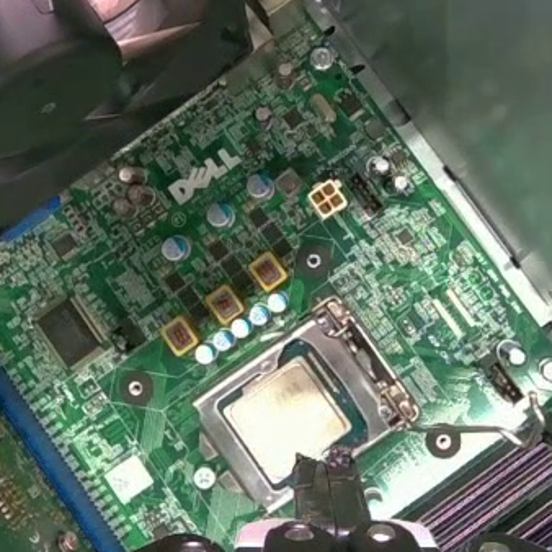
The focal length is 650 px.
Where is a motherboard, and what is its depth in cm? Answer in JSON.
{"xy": [257, 291], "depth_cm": 22.2}
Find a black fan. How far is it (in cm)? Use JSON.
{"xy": [13, 77], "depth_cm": 11.4}
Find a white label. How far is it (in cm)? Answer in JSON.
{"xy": [209, 172], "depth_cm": 22.6}
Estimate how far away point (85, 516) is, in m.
0.21
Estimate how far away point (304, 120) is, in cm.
22.7
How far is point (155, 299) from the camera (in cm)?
22.4
